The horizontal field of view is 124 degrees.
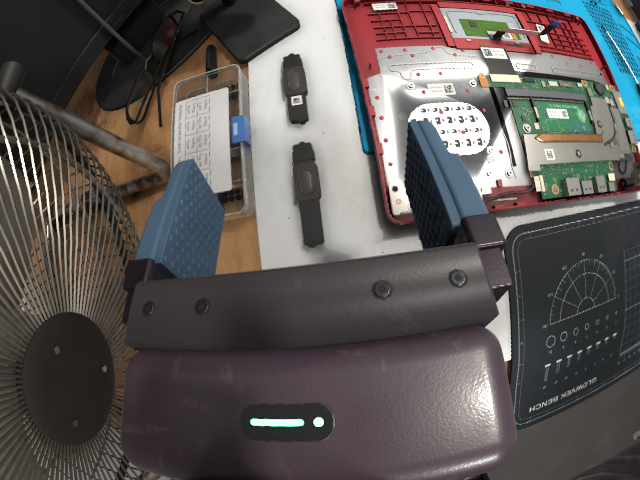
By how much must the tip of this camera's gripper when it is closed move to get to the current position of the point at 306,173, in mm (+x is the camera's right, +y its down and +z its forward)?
(-3, -17, 82)

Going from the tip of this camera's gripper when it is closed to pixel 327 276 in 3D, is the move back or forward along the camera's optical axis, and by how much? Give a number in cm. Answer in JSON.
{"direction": "back", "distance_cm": 6.0}

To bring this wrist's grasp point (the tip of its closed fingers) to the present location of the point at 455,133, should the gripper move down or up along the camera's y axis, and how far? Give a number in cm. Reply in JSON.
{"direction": "up", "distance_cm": 4.9}

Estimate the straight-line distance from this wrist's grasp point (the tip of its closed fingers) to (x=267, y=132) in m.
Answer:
0.114

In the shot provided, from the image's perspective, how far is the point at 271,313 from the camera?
0.065 meters

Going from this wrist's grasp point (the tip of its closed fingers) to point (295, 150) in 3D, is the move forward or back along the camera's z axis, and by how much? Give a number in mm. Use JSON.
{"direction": "forward", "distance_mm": 85}

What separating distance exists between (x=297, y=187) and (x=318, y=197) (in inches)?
0.67

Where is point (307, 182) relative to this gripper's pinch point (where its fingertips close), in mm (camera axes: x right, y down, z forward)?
(-2, -10, 81)

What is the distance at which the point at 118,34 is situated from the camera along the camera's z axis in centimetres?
17.8

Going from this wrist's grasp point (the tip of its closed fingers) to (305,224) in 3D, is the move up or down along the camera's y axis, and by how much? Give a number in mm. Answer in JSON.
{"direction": "down", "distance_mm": 20}

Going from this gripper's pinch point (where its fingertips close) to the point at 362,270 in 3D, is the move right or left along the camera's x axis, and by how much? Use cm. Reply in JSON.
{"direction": "right", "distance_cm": 1.7}

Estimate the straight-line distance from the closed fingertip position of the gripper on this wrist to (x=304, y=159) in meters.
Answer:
0.088

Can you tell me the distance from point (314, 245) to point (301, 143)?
7.6 centimetres

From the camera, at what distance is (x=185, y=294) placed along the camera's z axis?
0.071 m

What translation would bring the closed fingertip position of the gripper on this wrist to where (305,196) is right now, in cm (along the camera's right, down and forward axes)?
(-0.3, 0.0, 8.2)

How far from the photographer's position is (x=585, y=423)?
80.8 cm

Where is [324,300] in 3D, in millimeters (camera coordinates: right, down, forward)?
(1, 13, 64)

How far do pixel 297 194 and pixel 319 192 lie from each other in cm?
1.6

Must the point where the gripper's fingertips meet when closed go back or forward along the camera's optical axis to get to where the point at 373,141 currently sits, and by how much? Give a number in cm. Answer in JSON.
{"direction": "forward", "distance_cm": 7.6}

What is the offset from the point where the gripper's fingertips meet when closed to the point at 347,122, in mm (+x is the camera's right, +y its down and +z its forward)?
(28, -59, 87)
